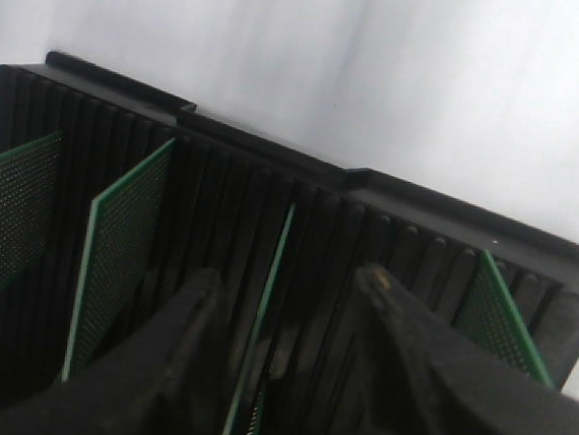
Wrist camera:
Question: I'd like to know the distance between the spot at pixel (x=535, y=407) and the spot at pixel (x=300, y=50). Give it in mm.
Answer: around 173mm

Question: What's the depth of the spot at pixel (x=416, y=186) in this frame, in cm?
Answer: around 19.6cm

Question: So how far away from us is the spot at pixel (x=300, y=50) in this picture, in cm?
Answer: around 20.8cm

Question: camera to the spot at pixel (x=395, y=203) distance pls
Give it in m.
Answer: around 0.183m

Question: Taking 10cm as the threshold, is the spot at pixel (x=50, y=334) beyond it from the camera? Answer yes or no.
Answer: yes

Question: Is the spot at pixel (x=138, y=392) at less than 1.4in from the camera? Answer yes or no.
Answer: no

